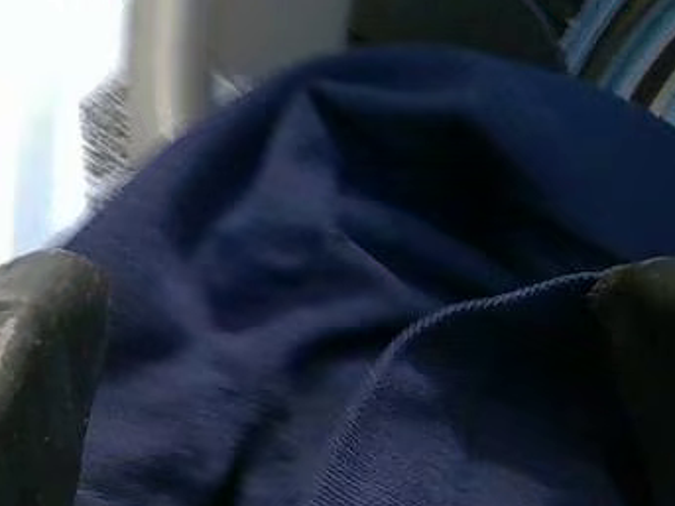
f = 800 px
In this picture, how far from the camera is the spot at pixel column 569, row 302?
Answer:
10.9 centimeters
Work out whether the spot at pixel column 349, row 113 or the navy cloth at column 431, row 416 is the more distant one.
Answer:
the spot at pixel column 349, row 113
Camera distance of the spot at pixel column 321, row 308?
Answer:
11.8 centimeters
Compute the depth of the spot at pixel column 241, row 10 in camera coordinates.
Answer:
19.0 centimeters
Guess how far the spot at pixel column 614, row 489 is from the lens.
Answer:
10.1 centimeters
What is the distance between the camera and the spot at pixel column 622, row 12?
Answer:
55.4 centimeters
